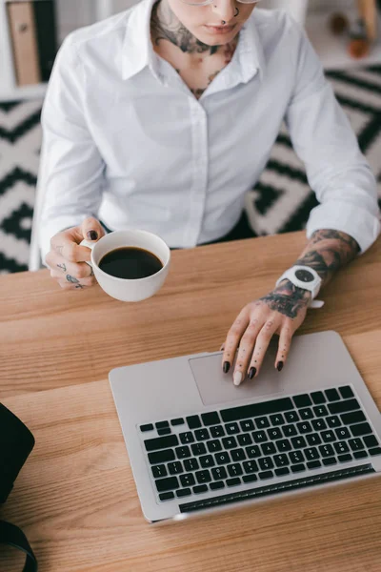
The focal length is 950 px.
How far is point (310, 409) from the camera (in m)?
1.206
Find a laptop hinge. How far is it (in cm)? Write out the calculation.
Position in the image: (276, 488)
Edges: (181, 509), (371, 467)
Size in pixels = sqrt((371 - 181)**2 + (509 - 467)**2) = 195 px
True size ~ 23.5 cm
Depth = focal length * true size / size in pixels = 950 * 23.5 / 195 = 114.5 cm
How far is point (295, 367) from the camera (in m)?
1.259
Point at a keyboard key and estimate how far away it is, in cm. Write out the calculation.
Position in the image: (256, 409)
Edges: (221, 416), (291, 402)
Size in pixels = sqrt((291 - 221)**2 + (416 - 402)**2) = 71 px
True size ~ 9.1 cm
Depth = focal length * true size / size in pixels = 950 * 9.1 / 71 = 121.8 cm
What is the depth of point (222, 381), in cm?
123.5
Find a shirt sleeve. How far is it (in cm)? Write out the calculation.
Position in the image: (67, 151)
Edges: (44, 261), (70, 34)
Size in pixels = sqrt((70 - 44)**2 + (261 - 34)**2) = 228 px
True size ~ 35.5 cm
Depth = focal length * true size / size in pixels = 950 * 35.5 / 228 = 147.9 cm
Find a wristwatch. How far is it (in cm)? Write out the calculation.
Position in the image: (305, 281)
Edges: (289, 268), (323, 302)
Size in pixels = sqrt((323 - 289)**2 + (302 - 268)**2) = 48 px
True size ~ 6.9 cm
Depth = focal length * true size / size in pixels = 950 * 6.9 / 48 = 136.6 cm
